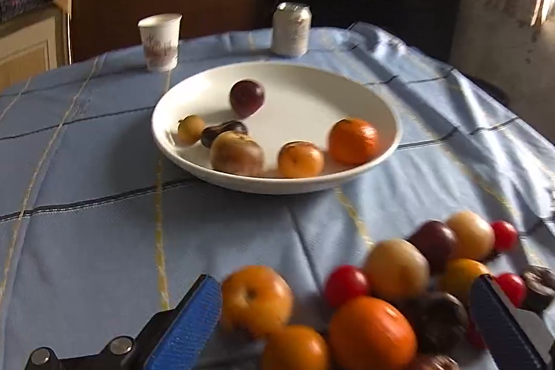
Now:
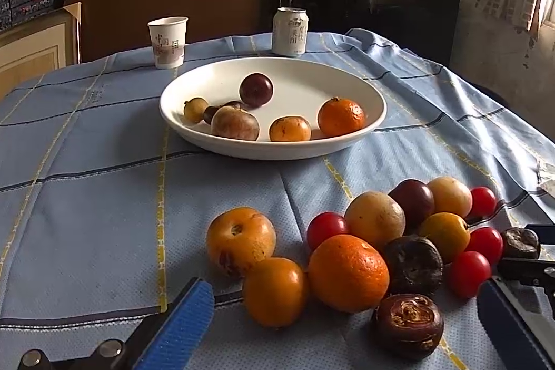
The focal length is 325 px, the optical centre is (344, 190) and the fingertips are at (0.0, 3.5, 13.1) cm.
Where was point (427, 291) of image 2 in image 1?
[449, 348]
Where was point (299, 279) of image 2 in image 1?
[321, 350]
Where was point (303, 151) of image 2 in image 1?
[315, 186]
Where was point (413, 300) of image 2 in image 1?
[436, 364]
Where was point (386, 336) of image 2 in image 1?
out of view
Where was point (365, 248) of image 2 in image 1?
[389, 314]
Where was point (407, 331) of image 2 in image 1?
out of view
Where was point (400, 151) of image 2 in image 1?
[414, 174]
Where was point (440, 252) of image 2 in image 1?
[464, 306]
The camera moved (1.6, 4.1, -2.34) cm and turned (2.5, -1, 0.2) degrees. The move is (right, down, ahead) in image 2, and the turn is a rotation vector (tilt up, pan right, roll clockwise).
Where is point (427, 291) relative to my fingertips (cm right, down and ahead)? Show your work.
Match in image 1: (449, 348)
Lens distortion: too large to triangulate
Depth ≈ 19.5 cm
Right of the camera ≈ 5.3 cm
Down from the camera ≈ 6.4 cm
Offset = (right, down, depth) - fingertips = (5.3, 6.4, 19.5) - (0.0, 3.5, 13.1) = (5.3, 2.9, 6.4) cm
If I closed now, would that point be between the fingertips? no
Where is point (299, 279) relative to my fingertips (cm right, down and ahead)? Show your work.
Match in image 1: (321, 350)
Lens distortion: too large to triangulate
Depth ≈ 16.9 cm
Right of the camera = (x - centre x) * depth / focal length = (299 - 344) * 16.9 / 325 = -2.3 cm
Down from the camera = (y - centre y) * depth / focal length = (279 - 190) * 16.9 / 325 = 4.6 cm
Offset = (right, down, depth) - fingertips = (-2.3, 4.6, 16.9) - (0.0, 3.5, 13.1) = (-2.3, 1.1, 3.8) cm
If I closed now, would that point be between the fingertips? no
